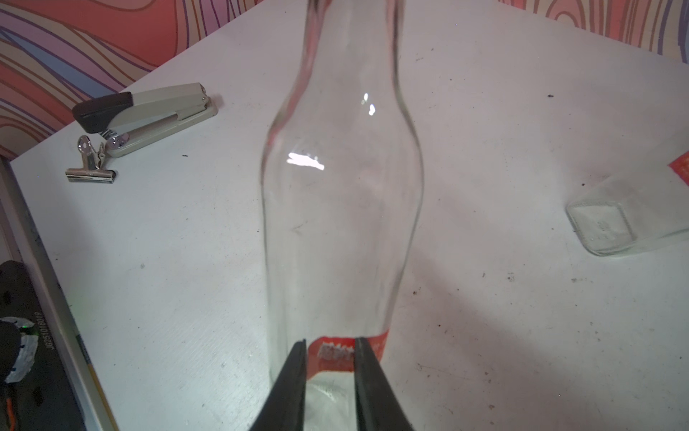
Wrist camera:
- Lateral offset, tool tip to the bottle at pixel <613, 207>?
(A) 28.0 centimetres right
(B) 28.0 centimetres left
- A
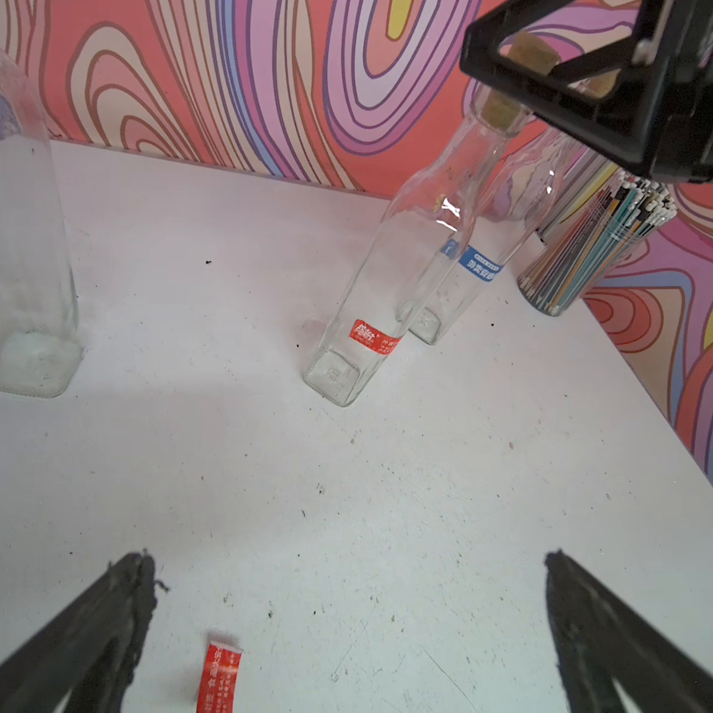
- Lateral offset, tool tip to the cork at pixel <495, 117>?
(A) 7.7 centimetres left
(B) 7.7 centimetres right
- B
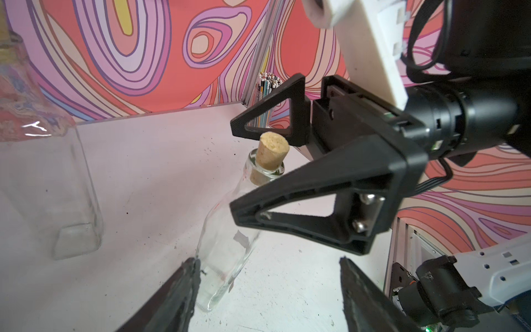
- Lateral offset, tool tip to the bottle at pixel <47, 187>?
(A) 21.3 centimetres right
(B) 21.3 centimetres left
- B
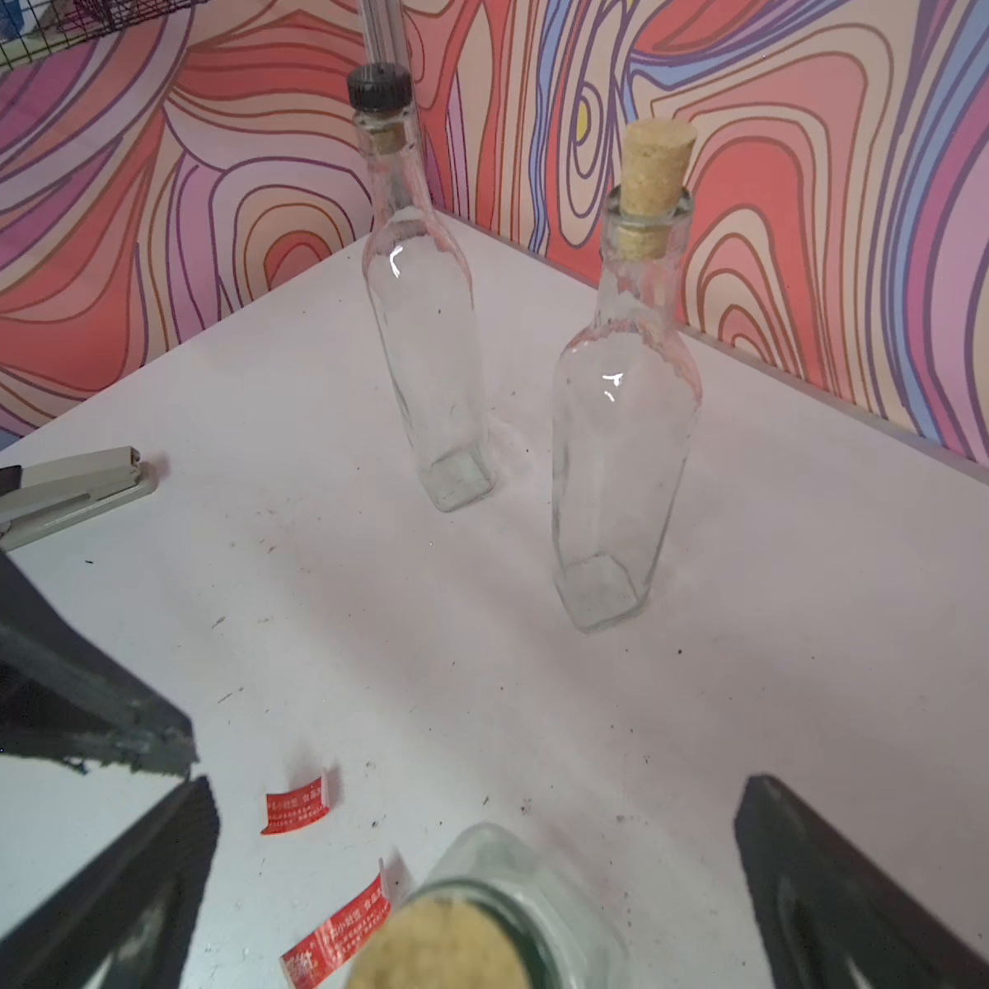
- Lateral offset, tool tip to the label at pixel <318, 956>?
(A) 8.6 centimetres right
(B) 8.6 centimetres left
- B
